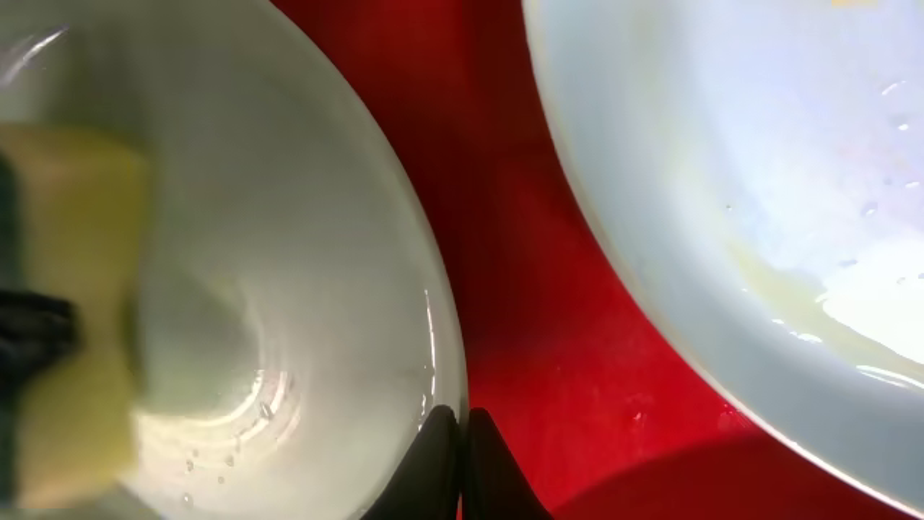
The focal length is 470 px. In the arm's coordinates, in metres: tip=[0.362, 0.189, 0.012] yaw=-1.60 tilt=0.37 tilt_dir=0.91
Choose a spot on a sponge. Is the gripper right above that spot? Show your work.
Sponge: at (81, 175)
Where the gripper would land: (481, 387)
Gap right in the image ≈ -0.093 m
Gap up in the image ≈ 0.049 m
Image right, in the arm's axes = (cos(yaw), sin(yaw)) = (cos(-1.60), sin(-1.60)) = (-0.029, -1.000)
Image up, in the arm's axes = (-sin(yaw), cos(yaw)) = (1.000, -0.029)
Move = gap right * image right + gap up * image up = -0.093 * (-0.029, -1.000) + 0.049 * (1.000, -0.029) = (0.052, 0.092) m
Goal = tip + move = (0.362, 0.189) + (0.052, 0.092) = (0.414, 0.281) m
Length of the move = sqrt(0.052^2 + 0.092^2) = 0.106 m
Lined up (within 0.02 m)? 0.106 >= 0.02, so no
